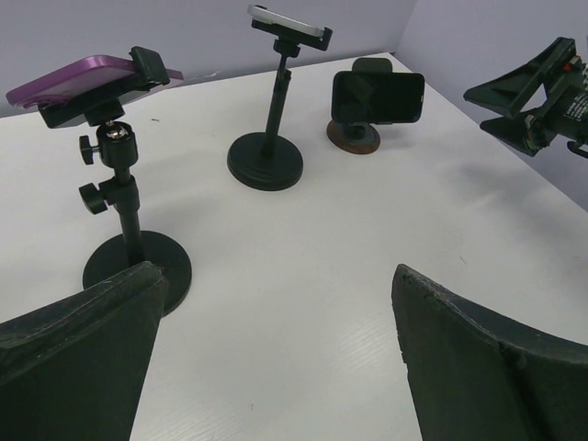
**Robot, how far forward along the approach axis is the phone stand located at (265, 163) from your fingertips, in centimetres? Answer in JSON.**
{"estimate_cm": 34.7}

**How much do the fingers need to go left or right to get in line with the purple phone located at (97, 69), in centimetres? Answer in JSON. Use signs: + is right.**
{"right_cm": -10.8}

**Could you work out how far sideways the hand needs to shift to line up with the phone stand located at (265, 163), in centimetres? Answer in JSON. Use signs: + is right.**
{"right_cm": -3.3}

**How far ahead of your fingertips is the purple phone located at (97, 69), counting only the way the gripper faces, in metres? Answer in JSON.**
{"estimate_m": 0.133}

